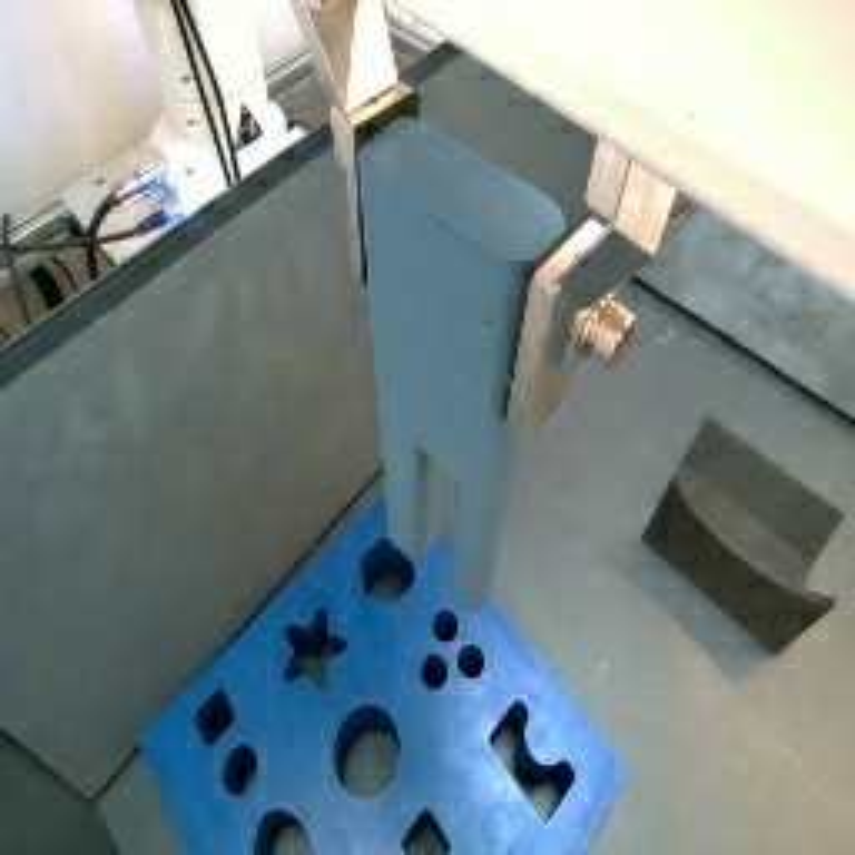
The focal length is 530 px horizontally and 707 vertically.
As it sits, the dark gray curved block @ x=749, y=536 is 6 centimetres tall.
